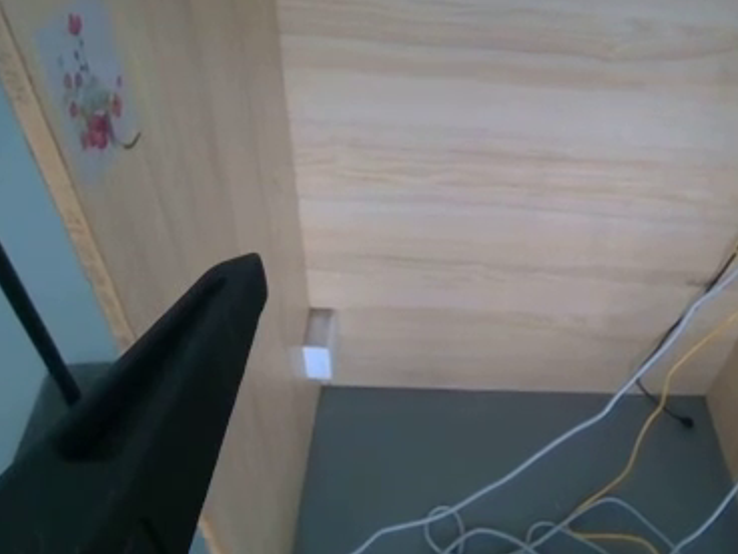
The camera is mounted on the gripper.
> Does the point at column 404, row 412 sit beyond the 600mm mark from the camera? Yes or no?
yes
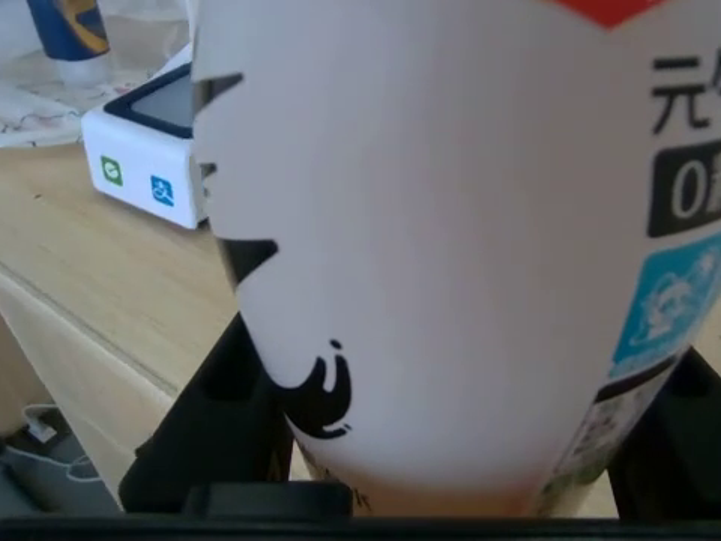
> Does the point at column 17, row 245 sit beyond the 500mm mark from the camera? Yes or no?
no
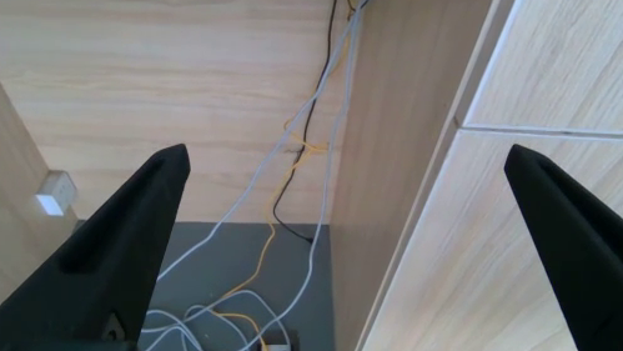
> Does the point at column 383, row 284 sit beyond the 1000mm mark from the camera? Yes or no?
no
